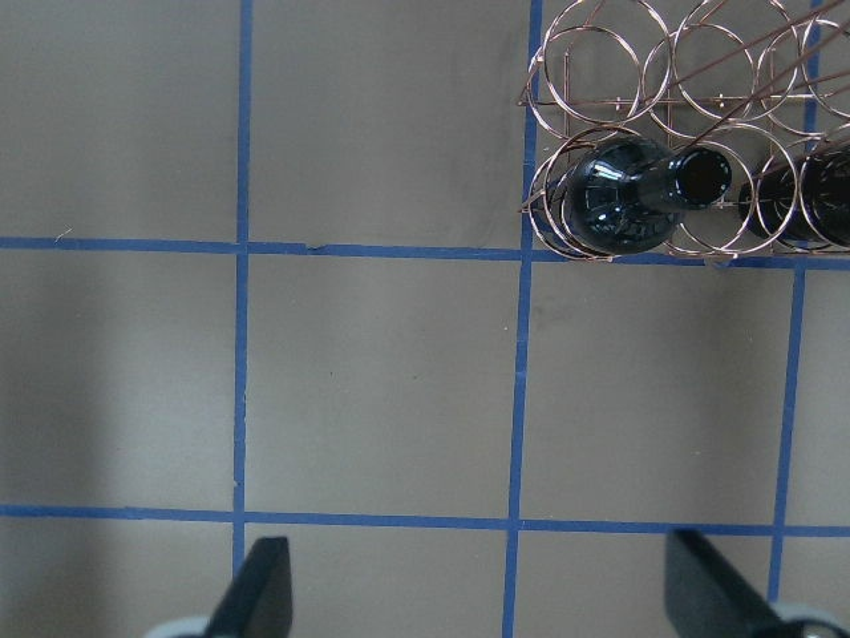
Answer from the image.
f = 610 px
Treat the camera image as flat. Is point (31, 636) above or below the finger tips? below
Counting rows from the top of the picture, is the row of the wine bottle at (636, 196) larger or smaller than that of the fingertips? smaller
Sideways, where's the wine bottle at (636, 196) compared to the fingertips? 0.101 meters right
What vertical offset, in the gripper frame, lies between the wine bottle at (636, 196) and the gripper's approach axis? 0.109 meters up
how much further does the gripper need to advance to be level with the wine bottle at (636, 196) ~0.185 meters
